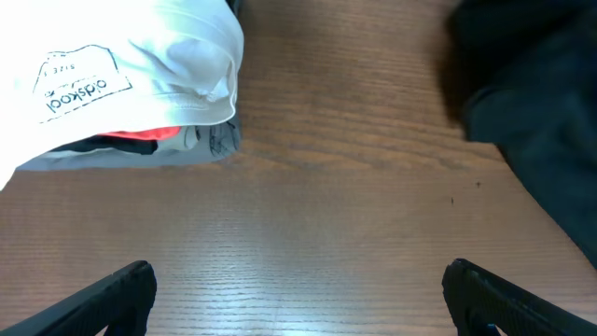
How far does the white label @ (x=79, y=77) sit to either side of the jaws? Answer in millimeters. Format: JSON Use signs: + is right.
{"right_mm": -130}

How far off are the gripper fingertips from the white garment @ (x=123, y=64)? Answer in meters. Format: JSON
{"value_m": 0.168}

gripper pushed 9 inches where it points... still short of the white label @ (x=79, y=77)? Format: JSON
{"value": false}

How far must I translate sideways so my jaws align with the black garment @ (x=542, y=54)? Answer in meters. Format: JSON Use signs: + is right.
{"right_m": 0.217}

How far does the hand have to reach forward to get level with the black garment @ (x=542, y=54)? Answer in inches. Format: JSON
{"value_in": 8.5}

